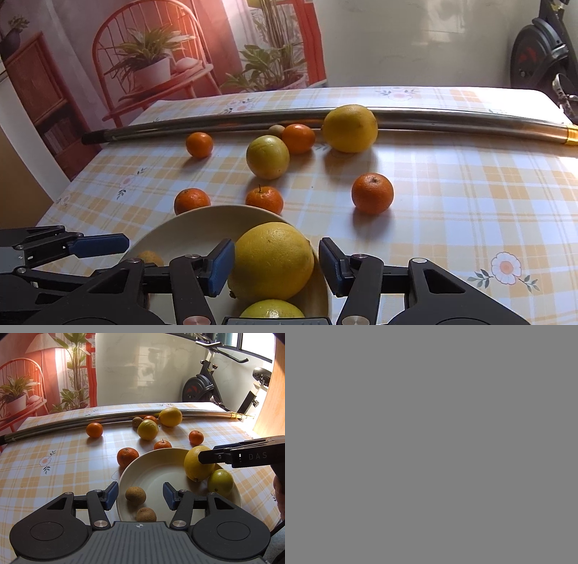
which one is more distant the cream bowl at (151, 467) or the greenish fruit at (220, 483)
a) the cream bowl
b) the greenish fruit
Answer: a)
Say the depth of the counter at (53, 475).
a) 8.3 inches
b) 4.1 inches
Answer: a)
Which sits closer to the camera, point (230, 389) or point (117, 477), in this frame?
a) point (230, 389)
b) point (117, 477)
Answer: b)
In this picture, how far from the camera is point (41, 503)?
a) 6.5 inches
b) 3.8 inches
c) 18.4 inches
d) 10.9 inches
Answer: a)
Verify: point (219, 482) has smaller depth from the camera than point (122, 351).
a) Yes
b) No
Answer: a)
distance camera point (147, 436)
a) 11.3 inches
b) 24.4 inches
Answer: a)
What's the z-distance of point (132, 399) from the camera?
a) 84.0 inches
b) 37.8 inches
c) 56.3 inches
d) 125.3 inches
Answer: c)
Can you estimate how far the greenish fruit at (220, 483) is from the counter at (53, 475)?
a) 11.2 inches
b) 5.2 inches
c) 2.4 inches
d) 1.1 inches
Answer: a)
